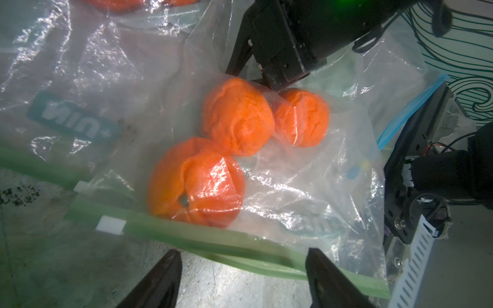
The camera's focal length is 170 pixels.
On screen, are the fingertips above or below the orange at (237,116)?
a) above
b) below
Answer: b)
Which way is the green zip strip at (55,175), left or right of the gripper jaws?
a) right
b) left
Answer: b)
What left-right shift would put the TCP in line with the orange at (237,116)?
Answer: 0.2 inches to the left
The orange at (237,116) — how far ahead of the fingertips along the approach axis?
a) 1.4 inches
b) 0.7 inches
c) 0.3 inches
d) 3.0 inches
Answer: d)
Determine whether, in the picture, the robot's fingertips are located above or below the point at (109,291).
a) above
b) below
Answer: a)
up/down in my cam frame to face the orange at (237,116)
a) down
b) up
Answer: b)
